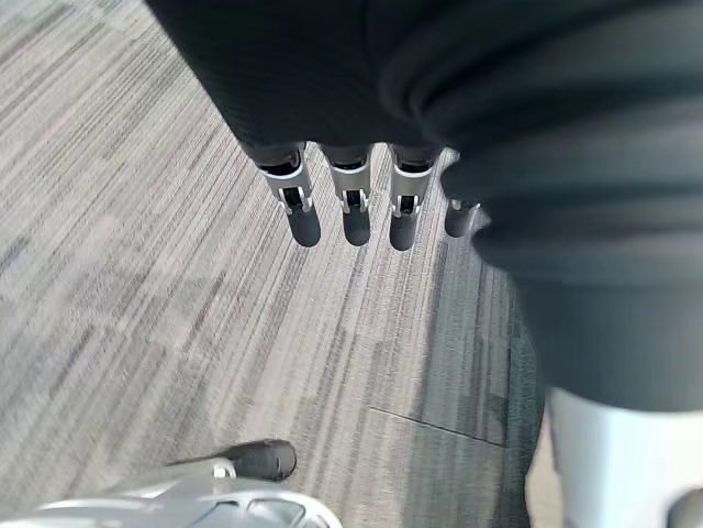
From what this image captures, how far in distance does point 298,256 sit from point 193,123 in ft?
1.259

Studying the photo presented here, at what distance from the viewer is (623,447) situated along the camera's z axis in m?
0.063

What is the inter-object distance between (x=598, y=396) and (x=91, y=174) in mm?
808

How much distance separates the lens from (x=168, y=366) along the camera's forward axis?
1.740 ft

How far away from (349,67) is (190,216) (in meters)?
0.658

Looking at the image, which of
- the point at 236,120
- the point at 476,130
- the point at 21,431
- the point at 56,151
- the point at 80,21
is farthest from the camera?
the point at 80,21

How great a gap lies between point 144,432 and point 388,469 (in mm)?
377

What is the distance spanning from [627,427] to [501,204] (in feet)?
0.155

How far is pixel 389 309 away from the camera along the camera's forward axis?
65.3 centimetres

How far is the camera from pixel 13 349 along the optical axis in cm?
49.4

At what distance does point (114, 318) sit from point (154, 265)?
10.4 cm

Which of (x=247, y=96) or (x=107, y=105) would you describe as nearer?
(x=247, y=96)

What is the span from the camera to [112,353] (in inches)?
20.48

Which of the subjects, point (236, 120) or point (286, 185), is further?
point (286, 185)

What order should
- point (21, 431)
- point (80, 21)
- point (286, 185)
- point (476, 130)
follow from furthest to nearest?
point (80, 21)
point (21, 431)
point (286, 185)
point (476, 130)

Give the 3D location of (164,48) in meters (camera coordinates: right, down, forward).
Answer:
(-0.467, -0.536, 0.792)

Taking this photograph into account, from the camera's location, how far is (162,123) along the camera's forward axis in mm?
703

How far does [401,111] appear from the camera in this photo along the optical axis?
6.7 centimetres

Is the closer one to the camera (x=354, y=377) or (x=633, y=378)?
(x=633, y=378)

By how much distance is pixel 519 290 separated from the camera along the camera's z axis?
6.9 cm

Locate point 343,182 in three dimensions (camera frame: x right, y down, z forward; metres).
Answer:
(-0.008, -0.042, 0.152)

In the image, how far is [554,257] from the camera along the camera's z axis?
5.7 cm

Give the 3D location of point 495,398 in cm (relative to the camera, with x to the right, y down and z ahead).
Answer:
(25.6, 23.4, 62.9)
